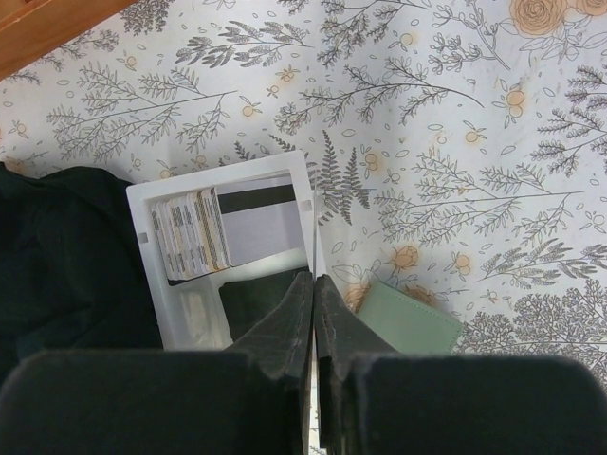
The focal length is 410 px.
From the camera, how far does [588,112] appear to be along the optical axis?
0.976 feet

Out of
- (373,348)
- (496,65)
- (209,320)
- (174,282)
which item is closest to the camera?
(373,348)

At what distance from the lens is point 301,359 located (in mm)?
74

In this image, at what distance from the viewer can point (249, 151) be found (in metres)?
0.337

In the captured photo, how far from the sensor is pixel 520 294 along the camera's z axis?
318mm

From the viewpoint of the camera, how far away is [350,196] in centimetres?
32.9

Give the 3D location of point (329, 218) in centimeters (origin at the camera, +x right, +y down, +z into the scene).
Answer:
(2.2, -0.7, 33.4)

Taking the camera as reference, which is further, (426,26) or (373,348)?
(426,26)

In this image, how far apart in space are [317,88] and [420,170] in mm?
104

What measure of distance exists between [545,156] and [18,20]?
0.403 metres

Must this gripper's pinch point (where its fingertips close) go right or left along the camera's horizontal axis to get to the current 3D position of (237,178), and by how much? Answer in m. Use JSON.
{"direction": "left", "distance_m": 0.045}

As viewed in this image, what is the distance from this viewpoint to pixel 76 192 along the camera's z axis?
0.956ft

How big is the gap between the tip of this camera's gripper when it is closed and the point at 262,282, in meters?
0.202

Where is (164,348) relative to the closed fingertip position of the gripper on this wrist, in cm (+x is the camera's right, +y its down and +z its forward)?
(-9.9, 6.2, 13.2)

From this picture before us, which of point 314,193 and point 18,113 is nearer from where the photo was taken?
point 314,193

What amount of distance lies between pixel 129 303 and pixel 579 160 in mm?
339

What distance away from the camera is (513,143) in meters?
0.307

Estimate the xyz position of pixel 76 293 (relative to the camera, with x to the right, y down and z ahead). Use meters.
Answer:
(-0.157, 0.046, 0.287)

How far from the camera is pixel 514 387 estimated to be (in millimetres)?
31

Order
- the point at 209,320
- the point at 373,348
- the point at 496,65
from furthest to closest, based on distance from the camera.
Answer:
1. the point at 209,320
2. the point at 496,65
3. the point at 373,348

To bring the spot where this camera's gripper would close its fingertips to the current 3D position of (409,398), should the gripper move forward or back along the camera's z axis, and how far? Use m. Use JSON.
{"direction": "back", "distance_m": 0.118}

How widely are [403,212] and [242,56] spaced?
0.179m

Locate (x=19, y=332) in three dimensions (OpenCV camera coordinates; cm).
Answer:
(-21.5, 8.0, 31.5)

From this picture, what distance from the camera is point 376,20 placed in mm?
312

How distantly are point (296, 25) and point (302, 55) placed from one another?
2.4 cm

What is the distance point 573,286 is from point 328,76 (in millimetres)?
253
